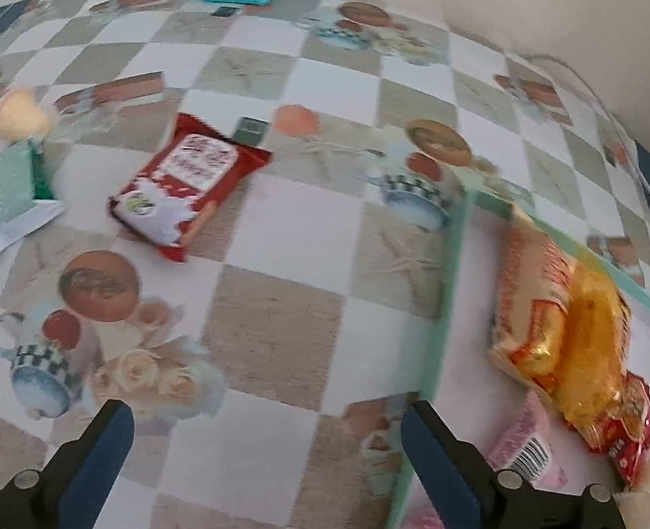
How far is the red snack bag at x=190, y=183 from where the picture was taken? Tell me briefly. Maybe 0.173 m.
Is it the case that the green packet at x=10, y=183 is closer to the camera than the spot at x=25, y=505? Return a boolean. false
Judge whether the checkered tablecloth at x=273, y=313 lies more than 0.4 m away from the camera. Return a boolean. false
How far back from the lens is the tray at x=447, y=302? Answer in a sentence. It's 0.177 m away.
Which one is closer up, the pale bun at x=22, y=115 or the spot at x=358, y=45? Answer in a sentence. The pale bun at x=22, y=115 is closer.
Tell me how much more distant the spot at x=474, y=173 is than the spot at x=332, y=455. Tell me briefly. 0.084 m farther.
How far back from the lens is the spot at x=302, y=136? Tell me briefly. 0.226 m.
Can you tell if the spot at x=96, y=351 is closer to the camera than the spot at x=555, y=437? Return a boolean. true
